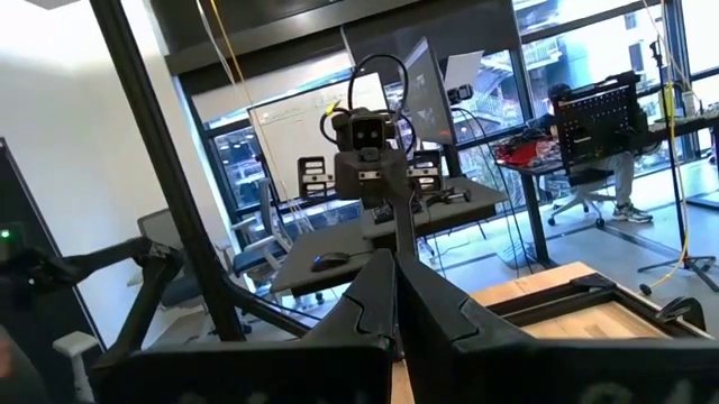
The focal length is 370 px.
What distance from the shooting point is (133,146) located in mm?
3237

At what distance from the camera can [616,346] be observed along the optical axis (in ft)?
0.116

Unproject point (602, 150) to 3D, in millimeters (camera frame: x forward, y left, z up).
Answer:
(2233, -1461, 319)

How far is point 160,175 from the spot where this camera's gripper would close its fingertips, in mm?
648

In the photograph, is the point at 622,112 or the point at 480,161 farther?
the point at 480,161

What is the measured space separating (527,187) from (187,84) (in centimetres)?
322.1

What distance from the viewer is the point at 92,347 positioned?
4.946ft

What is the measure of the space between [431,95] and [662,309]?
2.721 ft

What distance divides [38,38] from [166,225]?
5.568 feet

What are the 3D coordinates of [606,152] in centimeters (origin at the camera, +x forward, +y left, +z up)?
(223.6, -148.4, 31.2)

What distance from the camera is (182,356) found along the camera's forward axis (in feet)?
0.111

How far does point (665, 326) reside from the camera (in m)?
0.577

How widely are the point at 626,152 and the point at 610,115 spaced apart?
276mm

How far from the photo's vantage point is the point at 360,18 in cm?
341.9

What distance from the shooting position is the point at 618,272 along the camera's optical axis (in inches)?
93.30

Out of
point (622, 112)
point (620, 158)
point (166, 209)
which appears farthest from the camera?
point (166, 209)

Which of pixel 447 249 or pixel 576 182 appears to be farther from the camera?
pixel 447 249

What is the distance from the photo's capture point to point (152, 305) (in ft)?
2.633

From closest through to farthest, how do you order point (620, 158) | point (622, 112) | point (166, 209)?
point (622, 112), point (620, 158), point (166, 209)

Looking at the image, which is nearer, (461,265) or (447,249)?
(461,265)

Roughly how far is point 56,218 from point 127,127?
1.218 meters

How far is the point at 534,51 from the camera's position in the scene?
348.7cm

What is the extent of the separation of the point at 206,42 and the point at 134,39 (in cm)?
325.9

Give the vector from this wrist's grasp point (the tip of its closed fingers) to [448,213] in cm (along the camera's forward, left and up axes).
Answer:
(100.8, -24.2, -1.6)

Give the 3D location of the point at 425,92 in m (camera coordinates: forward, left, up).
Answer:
(1.232, -0.199, 0.372)

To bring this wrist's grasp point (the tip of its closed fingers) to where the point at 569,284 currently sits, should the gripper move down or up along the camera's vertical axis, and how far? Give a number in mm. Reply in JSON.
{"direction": "down", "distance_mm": 156}

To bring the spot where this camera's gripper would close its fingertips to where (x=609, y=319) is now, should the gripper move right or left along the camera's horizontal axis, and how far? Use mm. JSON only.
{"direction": "right", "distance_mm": 424}
